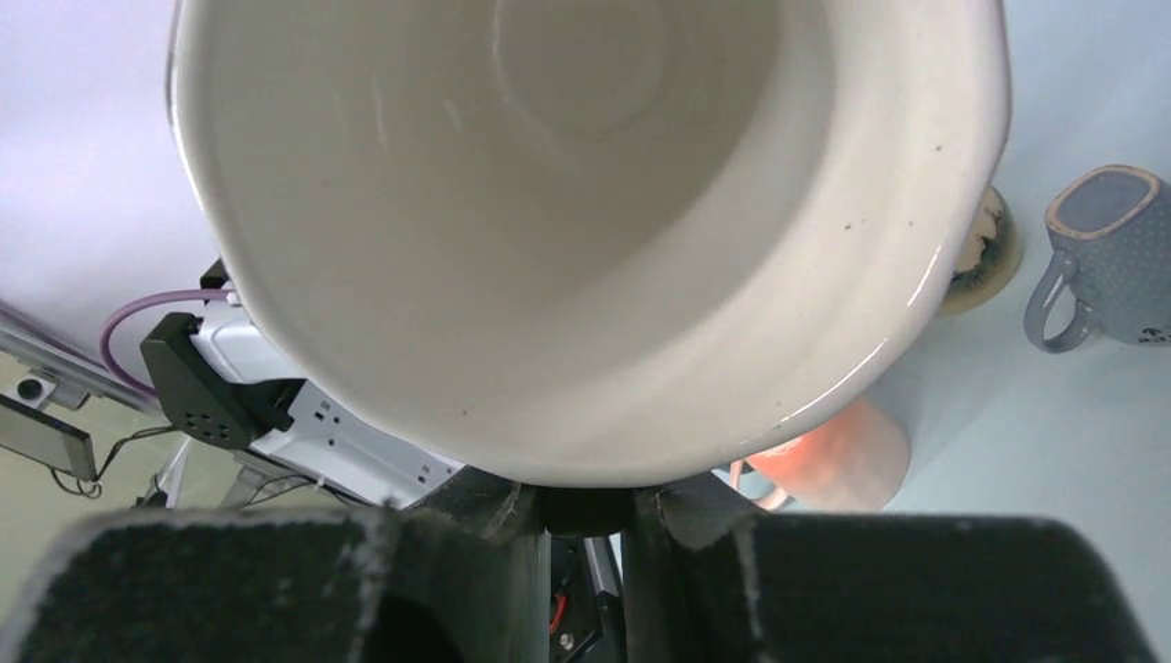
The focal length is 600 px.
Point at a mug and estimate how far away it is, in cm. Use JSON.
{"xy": [1108, 217], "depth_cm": 28.8}
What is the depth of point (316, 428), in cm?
45.9
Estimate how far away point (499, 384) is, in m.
0.095
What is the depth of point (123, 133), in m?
0.646
